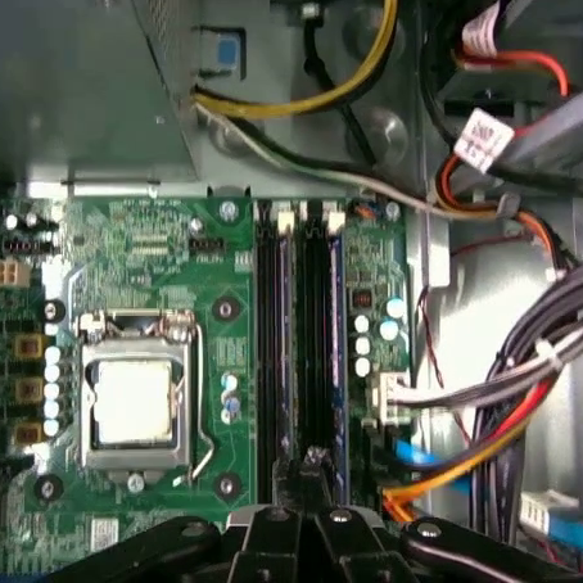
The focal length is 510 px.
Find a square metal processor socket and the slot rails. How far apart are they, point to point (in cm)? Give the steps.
Square metal processor socket: pixel (136, 397), depth: about 21.2 cm
Slot rails: pixel (270, 339), depth: about 21.8 cm
Difference in the image plane: about 6.1 cm
Depth difference = 21.8 - 21.2 = 0.6 cm
Total distance = sqrt(difference in the image plane^2 + depth difference^2) = sqrt(6.1^2 + 0.6^2) = 6.1 cm
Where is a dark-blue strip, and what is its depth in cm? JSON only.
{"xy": [337, 339], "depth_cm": 20.4}
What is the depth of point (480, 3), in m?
0.175
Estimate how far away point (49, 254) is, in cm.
22.0
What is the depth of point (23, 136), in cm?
17.2
